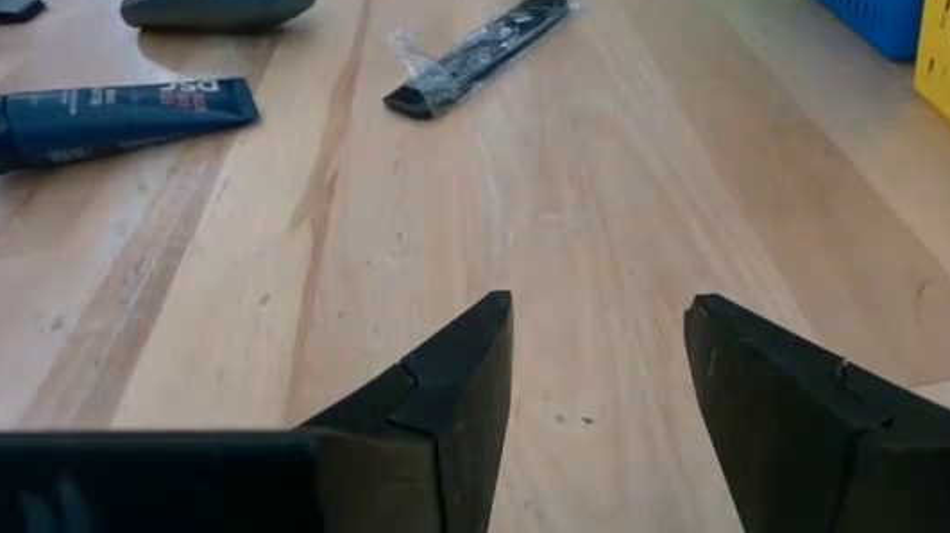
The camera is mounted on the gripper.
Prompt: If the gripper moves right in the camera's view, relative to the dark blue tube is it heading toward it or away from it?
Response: away from it

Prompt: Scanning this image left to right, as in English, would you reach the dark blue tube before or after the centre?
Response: before

